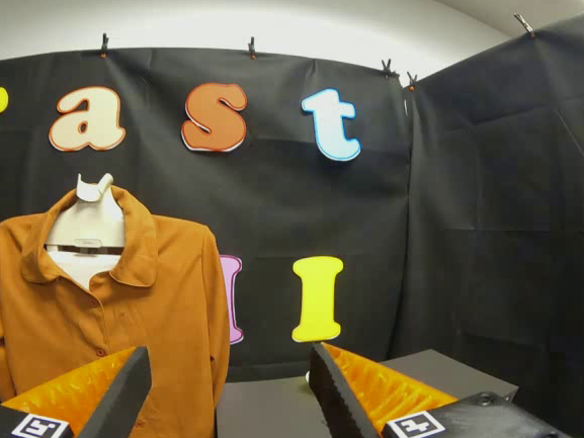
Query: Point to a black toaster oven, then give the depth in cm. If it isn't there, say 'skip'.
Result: skip
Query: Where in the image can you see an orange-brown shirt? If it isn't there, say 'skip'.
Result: <105, 319>
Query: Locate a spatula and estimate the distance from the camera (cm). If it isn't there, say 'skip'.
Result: skip
